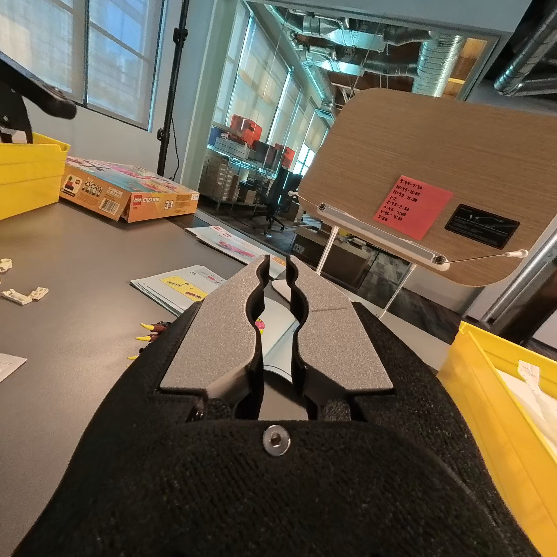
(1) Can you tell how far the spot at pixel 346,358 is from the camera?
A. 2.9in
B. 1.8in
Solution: A.
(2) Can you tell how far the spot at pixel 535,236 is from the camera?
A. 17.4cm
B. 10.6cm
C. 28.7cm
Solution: C.
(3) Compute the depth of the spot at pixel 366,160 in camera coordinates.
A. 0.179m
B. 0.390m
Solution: B.
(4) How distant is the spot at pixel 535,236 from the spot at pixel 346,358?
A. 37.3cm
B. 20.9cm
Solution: A.
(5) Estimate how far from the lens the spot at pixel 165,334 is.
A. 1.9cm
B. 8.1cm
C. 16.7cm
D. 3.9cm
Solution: B.
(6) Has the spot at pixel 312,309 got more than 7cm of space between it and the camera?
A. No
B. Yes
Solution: B.
